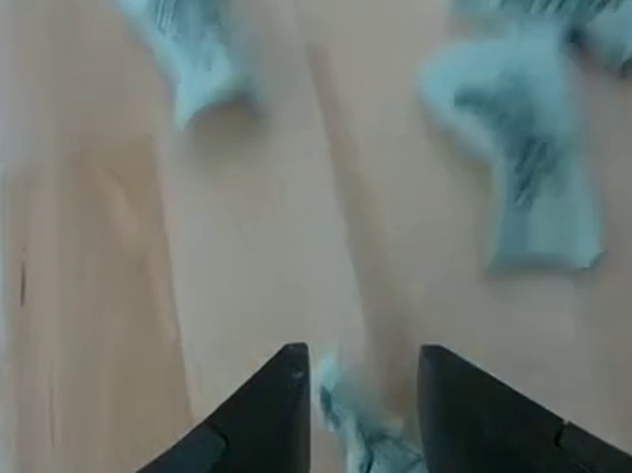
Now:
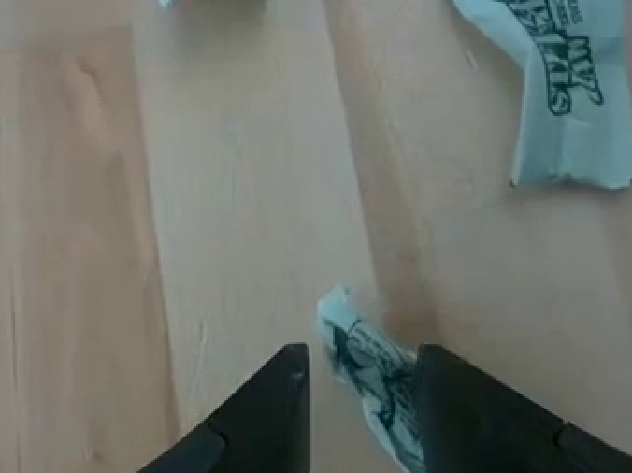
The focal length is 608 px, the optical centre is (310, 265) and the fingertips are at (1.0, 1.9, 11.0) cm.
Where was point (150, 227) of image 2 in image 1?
[173, 311]
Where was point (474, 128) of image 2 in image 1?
[453, 217]
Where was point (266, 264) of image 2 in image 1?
[273, 339]
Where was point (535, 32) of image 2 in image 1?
[501, 136]
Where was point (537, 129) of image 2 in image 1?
[507, 216]
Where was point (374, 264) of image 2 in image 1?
[369, 336]
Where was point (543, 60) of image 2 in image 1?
[508, 159]
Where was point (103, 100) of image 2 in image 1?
[129, 202]
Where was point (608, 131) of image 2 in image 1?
[570, 214]
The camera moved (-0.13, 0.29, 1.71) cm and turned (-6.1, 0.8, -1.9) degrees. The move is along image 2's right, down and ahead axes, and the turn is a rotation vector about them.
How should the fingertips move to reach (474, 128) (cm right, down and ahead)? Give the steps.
In image 1: (453, 217)
Lens distortion: small
Without the rotation = (453, 217) rotated by (6.1, -0.8, 1.9) degrees = (449, 156)
Parallax in y = 156 - 128 = 28 px
Pixels from centre = 156 - 265 = -109 px
Depth = (focal length * move down - pixels from centre * move ahead) / parallax = (608 * 0.29 - (-109) * 1.71) / 28 = (176.32 - (-186.39)) / 28 = 362.71 / 28 = 13.0 cm
Right of the camera = (x - centre x) * depth / focal length = (474 - 310) * 13.0 / 608 = 3.5 cm
Down from the camera = (y - centre y) * depth / focal length = (128 - 265) * 13.0 / 608 = -2.9 cm
From the fingertips = (right, down, depth) - fingertips = (3.5, -2.9, 13.0) - (1.0, 1.9, 11.0) = (2.5, -4.8, 2.0) cm
Between the fingers? no
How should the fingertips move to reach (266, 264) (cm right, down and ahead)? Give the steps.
In image 1: (273, 339)
Lens distortion: small
Without the rotation = (273, 339) rotated by (6.1, -0.8, 1.9) degrees = (263, 273)
Parallax in y = 273 - 264 = 9 px, too small to triangulate
Estimated depth ~ 12.4 cm
Right of the camera = (x - centre x) * depth / focal length = (266 - 310) * 12.4 / 608 = -0.9 cm
Down from the camera = (y - centre y) * depth / focal length = (264 - 265) * 12.4 / 608 = 0.0 cm
From the fingertips = (right, down, depth) - fingertips = (-0.9, 0.0, 12.4) - (1.0, 1.9, 11.0) = (-1.9, -1.9, 1.4) cm
Between the fingers? no
